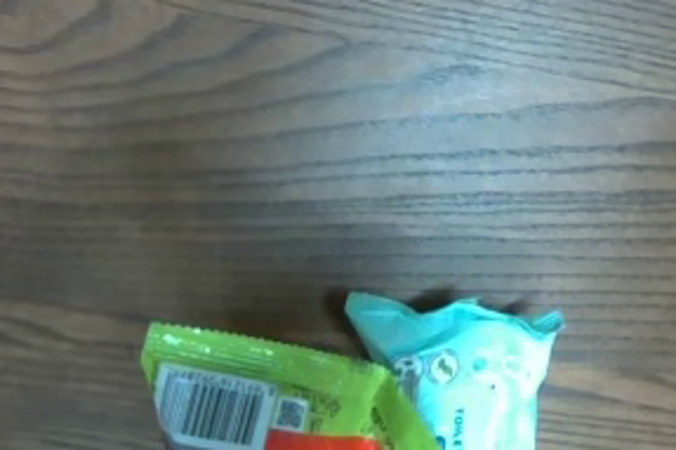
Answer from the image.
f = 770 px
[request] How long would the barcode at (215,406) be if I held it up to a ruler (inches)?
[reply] 1.4 inches
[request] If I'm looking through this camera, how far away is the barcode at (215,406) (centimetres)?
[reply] 24.5 centimetres
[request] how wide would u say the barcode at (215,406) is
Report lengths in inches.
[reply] 0.9 inches
